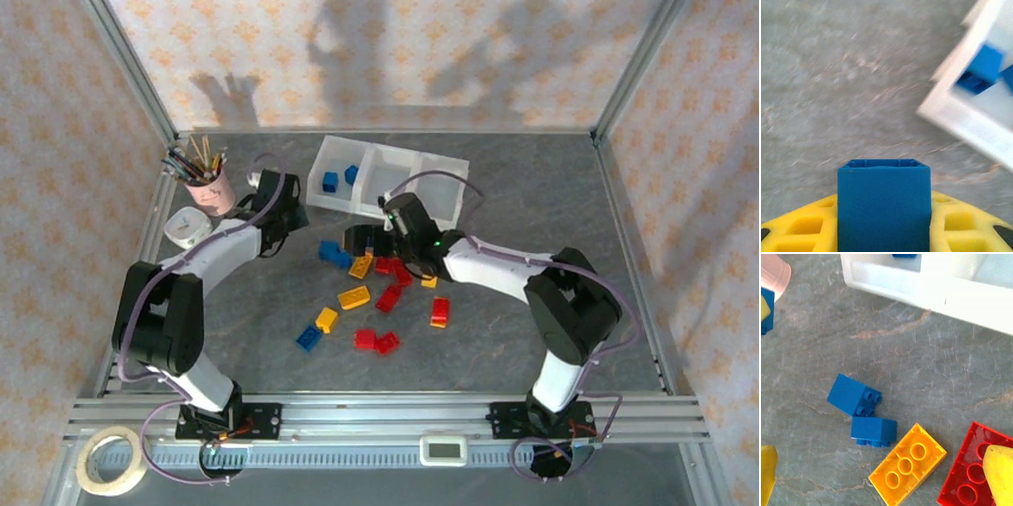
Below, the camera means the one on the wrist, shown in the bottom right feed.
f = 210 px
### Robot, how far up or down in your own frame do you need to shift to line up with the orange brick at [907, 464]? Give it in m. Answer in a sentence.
Shift 0.065 metres down to line up.

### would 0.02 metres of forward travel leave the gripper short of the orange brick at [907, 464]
Yes

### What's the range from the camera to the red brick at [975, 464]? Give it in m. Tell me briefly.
About 0.141 metres from the camera.

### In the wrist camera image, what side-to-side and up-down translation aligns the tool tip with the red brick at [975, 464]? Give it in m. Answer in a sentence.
0.066 metres right and 0.043 metres down should do it.

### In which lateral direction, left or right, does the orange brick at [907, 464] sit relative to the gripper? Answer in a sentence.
For the orange brick at [907, 464], it's right.

